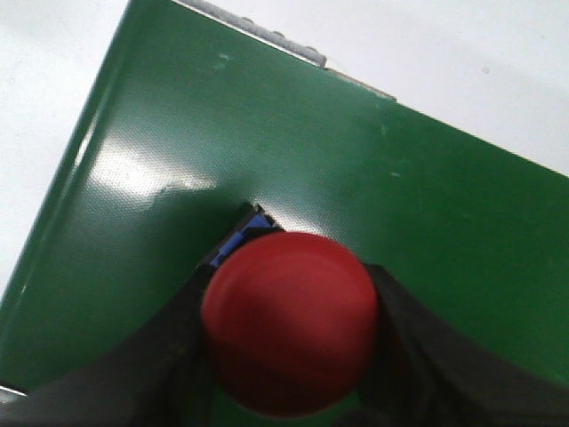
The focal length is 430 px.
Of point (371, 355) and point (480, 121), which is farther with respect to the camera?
point (480, 121)

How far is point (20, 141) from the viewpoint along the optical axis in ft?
0.722

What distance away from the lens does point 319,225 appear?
0.172 meters

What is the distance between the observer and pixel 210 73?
0.166 metres

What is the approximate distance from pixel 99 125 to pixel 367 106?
0.103 meters

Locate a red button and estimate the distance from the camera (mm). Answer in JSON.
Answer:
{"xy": [286, 333], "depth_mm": 94}

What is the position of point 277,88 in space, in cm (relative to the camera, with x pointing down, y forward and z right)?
(-4.1, 17.0, -0.3)

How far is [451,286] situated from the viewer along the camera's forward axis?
0.589ft

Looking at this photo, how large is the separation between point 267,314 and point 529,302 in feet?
0.461

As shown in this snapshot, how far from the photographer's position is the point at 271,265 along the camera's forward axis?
9.8 centimetres

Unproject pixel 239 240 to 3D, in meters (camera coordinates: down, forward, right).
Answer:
(0.016, 0.151, -0.016)

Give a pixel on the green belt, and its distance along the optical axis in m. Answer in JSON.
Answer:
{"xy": [293, 169], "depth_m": 0.171}

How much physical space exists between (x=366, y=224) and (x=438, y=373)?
105 millimetres

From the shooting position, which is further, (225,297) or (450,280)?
(450,280)

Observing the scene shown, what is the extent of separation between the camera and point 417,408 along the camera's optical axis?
77 millimetres

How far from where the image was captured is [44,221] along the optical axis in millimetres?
159

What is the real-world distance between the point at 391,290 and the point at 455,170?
9.4 centimetres

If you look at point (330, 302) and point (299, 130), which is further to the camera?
point (299, 130)

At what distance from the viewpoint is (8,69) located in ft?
0.721
